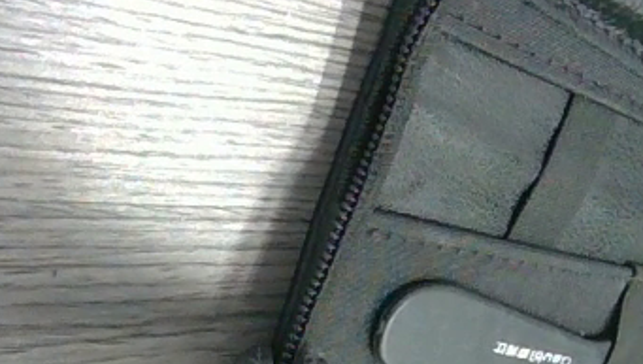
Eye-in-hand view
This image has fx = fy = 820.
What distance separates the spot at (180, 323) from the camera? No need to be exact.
approx. 14 centimetres
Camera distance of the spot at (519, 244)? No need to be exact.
approx. 18 centimetres
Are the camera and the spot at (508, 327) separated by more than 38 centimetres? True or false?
false
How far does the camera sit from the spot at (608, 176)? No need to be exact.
approx. 19 centimetres
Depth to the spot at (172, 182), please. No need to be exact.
approx. 13 centimetres
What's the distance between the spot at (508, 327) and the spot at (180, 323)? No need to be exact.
approx. 8 centimetres
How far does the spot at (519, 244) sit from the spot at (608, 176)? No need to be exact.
approx. 3 centimetres
